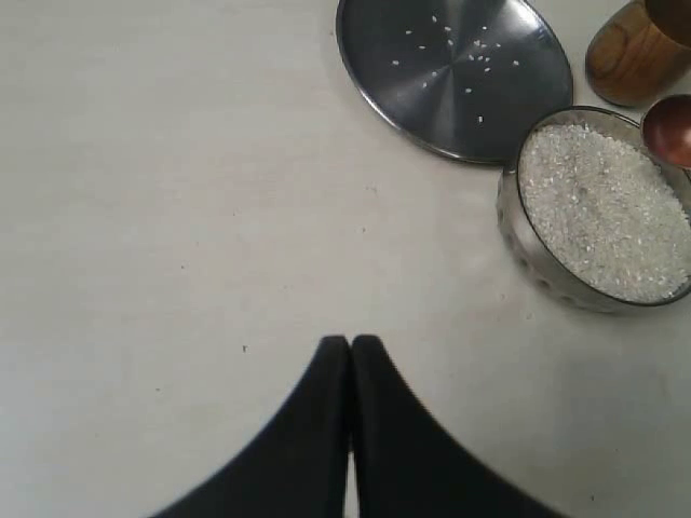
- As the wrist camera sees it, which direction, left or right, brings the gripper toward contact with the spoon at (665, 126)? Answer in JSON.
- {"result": "right"}
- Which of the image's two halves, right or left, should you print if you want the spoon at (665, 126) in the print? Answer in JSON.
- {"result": "right"}
